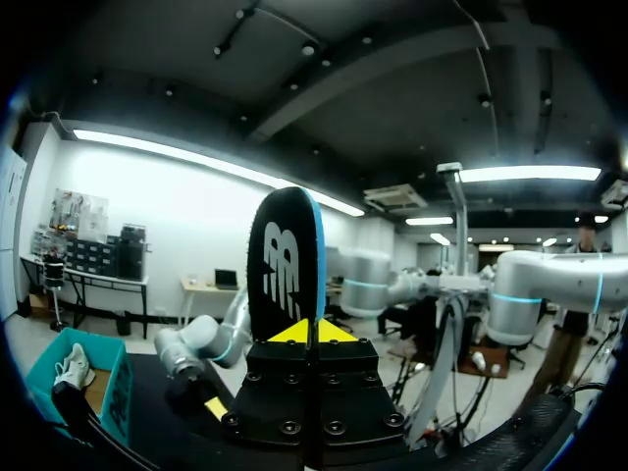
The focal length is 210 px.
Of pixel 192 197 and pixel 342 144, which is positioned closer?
pixel 192 197

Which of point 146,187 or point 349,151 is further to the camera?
point 349,151

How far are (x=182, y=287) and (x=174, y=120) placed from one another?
96.91 inches

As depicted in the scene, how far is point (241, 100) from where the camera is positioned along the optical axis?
2.29 metres

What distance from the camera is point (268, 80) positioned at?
6.316ft

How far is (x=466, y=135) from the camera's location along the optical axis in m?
2.23

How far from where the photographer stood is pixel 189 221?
2682 mm

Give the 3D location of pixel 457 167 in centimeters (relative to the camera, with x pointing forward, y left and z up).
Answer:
(51.4, -45.3, 23.3)

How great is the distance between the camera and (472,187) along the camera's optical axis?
3.06 m

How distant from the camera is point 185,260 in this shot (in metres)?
2.62

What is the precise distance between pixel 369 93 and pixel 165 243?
3.39m

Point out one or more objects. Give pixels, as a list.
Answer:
- insole (285,261)

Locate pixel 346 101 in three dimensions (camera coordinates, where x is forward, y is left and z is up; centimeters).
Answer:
(223.7, -41.5, 181.2)

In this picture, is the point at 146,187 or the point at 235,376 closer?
the point at 235,376

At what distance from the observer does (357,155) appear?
362.2cm

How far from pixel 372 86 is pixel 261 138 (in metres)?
1.76

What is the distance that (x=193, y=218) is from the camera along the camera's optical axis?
2.73 m

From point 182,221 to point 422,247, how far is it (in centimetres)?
634.6
